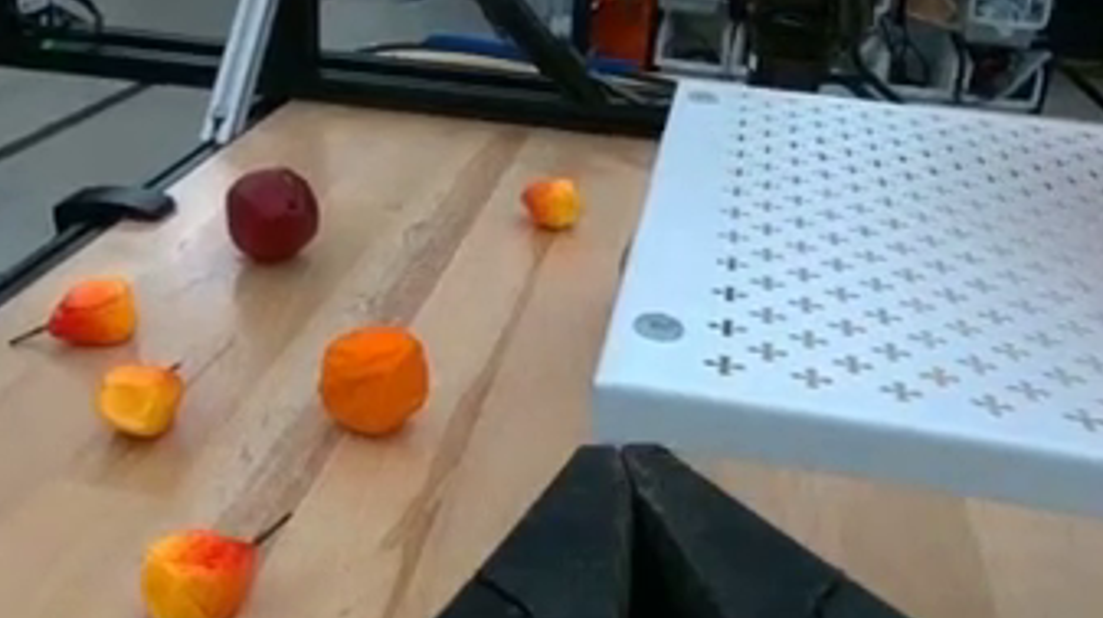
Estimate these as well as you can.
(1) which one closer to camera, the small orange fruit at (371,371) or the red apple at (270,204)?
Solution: small orange fruit
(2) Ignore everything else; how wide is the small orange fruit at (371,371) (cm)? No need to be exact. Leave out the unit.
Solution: 4
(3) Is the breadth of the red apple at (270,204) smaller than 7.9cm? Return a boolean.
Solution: True
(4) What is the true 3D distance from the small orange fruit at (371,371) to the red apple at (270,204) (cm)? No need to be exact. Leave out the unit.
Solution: 17
